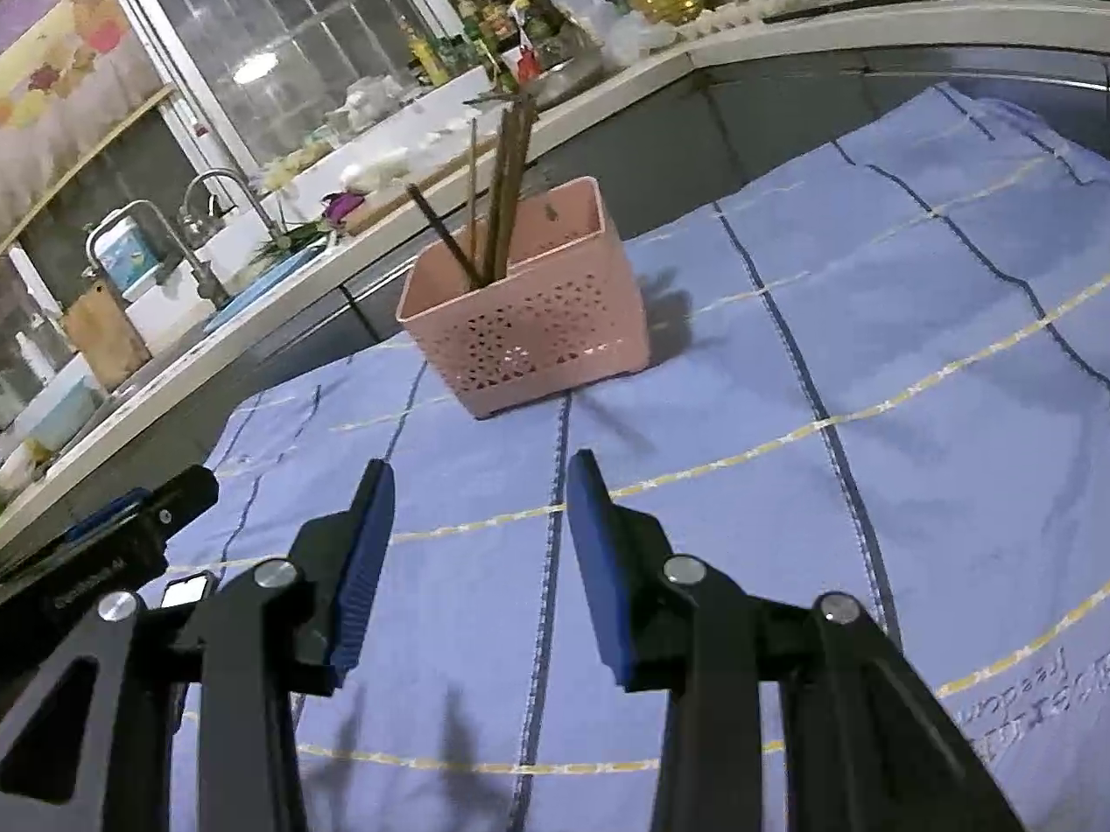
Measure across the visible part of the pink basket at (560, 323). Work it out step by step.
Actual span ≈ 16.0 cm
Edges: (421, 348), (629, 265)
Span in pixels = sqrt((629 - 421)^2 + (348 - 265)^2) = 224 px
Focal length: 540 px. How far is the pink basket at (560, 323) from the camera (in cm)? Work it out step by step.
Distance from the camera = focal length * actual span / span in pixels = 540 * 16.0 / 224 = 38.6 cm
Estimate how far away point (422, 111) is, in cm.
126.4
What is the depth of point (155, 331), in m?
1.25
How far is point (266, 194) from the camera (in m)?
1.25
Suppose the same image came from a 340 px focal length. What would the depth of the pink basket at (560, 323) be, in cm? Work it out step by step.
Distance from the camera = focal length * actual span / span in pixels = 340 * 16.0 / 224 = 24.3 cm
